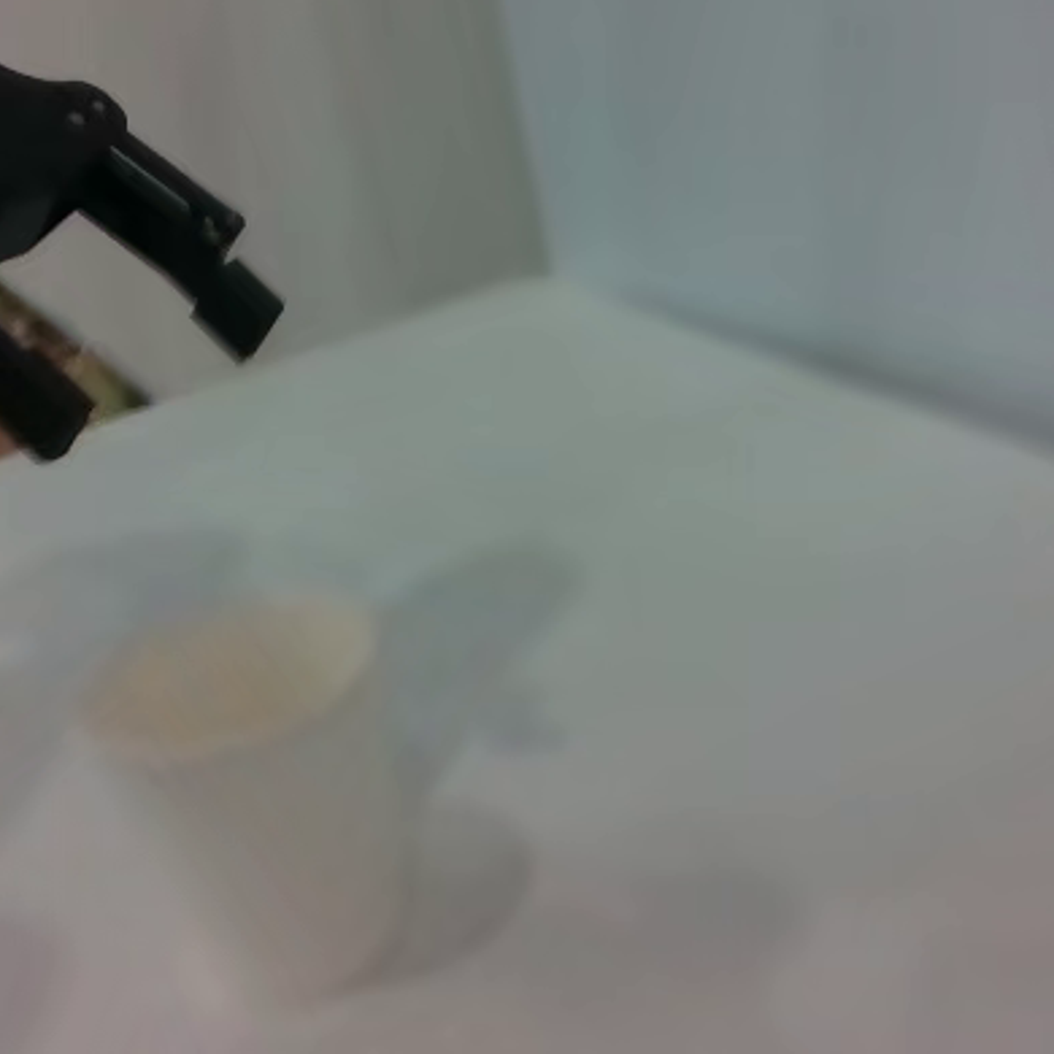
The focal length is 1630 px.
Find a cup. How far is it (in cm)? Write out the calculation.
Pixel: (268, 831)
Edges: (209, 618), (340, 987)
Size in the image = √((340 − 209)² + (987 − 618)²) = 392 px
Real size ≈ 9.2 cm
Distance from the camera = focal length × real size ÷ size in the image = 1630 × 9.2 ÷ 392 = 38.3 cm
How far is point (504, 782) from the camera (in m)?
0.448
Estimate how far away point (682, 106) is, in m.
0.698
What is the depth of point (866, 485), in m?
0.570
